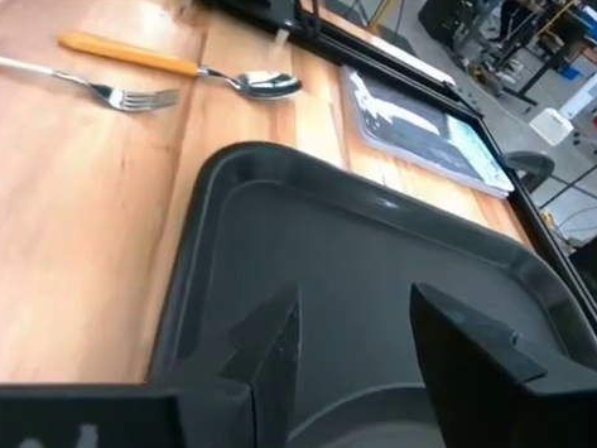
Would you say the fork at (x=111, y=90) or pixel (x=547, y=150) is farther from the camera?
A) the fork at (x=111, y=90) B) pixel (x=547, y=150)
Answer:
B) pixel (x=547, y=150)
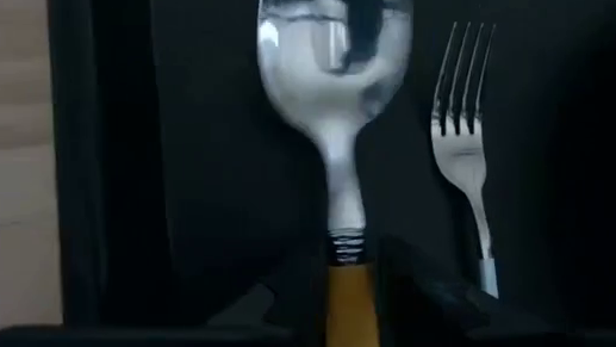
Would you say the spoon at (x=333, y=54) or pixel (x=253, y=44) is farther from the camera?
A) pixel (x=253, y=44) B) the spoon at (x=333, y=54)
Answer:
A) pixel (x=253, y=44)
